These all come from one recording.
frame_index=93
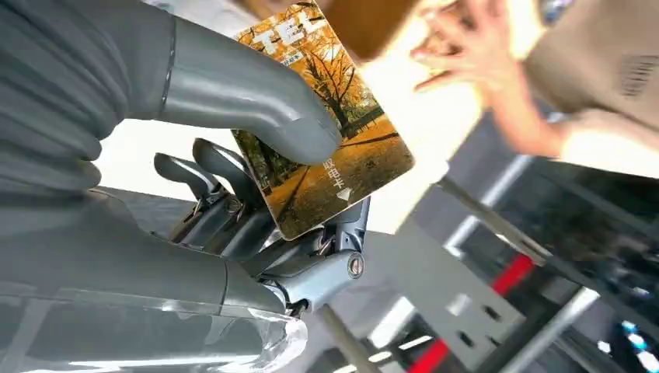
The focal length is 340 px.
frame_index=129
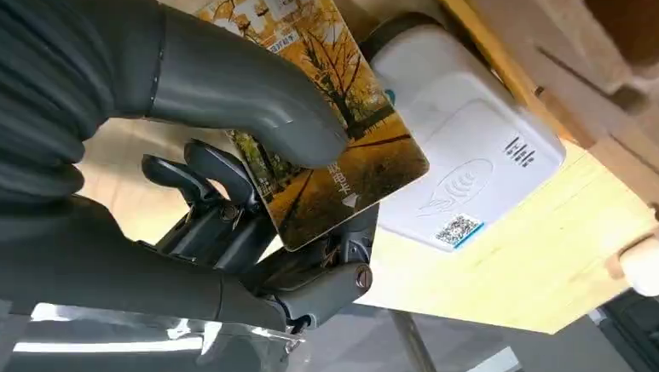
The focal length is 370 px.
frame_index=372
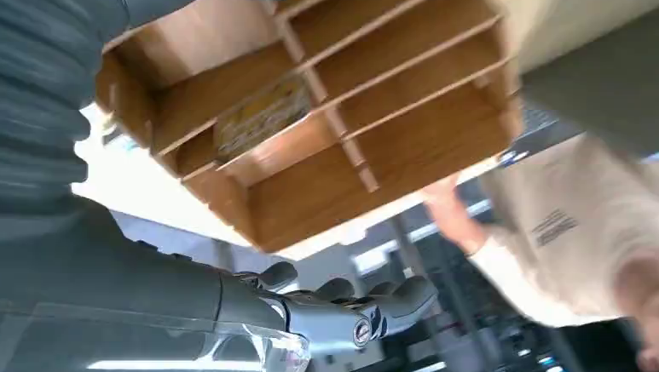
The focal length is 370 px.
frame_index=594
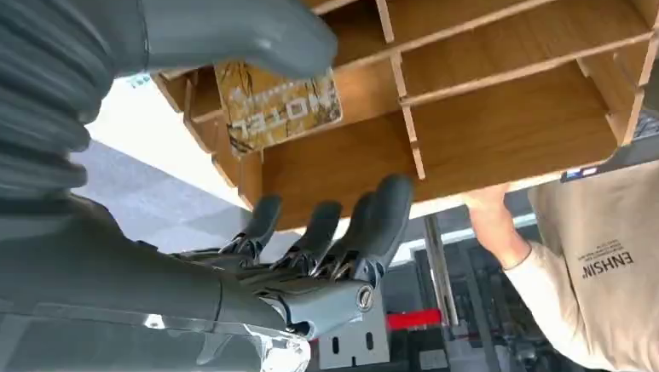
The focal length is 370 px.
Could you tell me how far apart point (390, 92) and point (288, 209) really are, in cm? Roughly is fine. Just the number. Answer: 9
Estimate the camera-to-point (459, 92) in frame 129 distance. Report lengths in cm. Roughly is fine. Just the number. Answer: 15
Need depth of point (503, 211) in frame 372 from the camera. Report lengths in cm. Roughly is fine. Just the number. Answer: 88
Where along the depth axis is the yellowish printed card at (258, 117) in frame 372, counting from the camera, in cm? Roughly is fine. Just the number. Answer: 20
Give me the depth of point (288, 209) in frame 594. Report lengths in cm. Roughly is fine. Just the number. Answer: 23
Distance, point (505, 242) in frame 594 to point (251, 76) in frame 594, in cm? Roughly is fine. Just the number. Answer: 63
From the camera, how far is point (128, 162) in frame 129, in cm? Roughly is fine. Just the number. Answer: 17
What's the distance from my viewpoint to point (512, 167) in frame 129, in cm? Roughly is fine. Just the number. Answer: 19
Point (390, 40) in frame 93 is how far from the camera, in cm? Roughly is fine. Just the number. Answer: 17
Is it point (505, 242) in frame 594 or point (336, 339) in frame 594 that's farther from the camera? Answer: point (336, 339) in frame 594
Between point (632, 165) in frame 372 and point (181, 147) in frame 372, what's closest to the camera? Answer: point (181, 147) in frame 372
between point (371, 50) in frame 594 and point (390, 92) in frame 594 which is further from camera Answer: point (390, 92) in frame 594
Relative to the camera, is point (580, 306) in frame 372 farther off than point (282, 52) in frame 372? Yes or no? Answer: yes
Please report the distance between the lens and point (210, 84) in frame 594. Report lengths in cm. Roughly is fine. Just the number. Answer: 19
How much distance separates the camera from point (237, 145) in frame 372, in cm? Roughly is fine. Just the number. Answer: 19
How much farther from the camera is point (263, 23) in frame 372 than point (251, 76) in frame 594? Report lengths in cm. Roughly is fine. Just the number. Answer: 5
